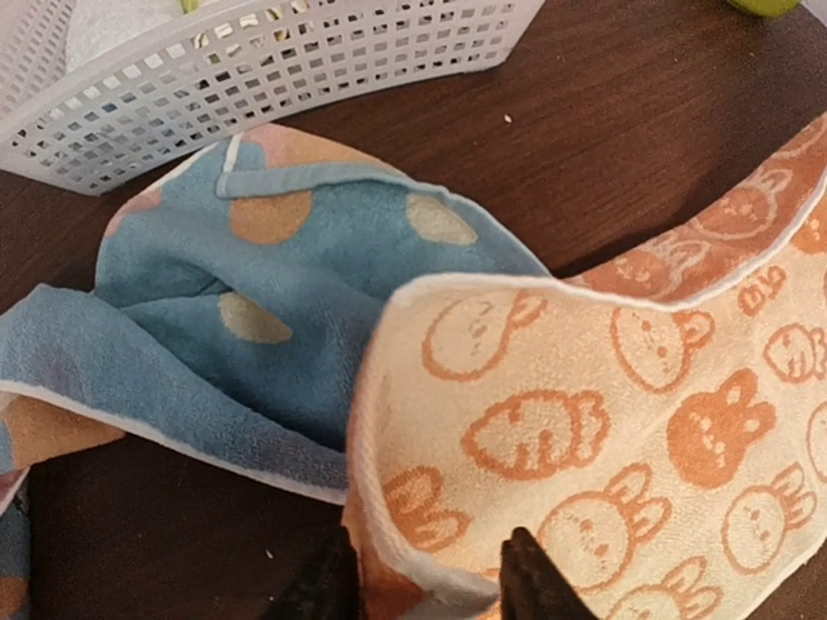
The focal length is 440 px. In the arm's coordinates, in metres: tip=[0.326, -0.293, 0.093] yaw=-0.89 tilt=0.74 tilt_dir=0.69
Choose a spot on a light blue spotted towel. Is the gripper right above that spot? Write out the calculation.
Light blue spotted towel: pixel (248, 271)
Spot straight below the gripper: (430, 516)
Offset right in the picture ≈ -0.074 m
Offset up in the picture ≈ 0.092 m
Picture right, in the arm's axes = (cos(yaw), sin(yaw)) = (cos(-0.89), sin(-0.89)) = (0.629, -0.777)
Picture up, in the arm's axes = (-sin(yaw), cos(yaw)) = (0.777, 0.629)
Move = offset right × picture right + offset up × picture up = -0.074 × (0.629, -0.777) + 0.092 × (0.777, 0.629) = (0.025, 0.115) m
New position = tip + move = (0.326, -0.293) + (0.025, 0.115) = (0.351, -0.178) m
Distance to move = √(0.025² + 0.115²) = 0.118 m
Lined up (within 0.02 m)? 0.118 ≥ 0.02, so no
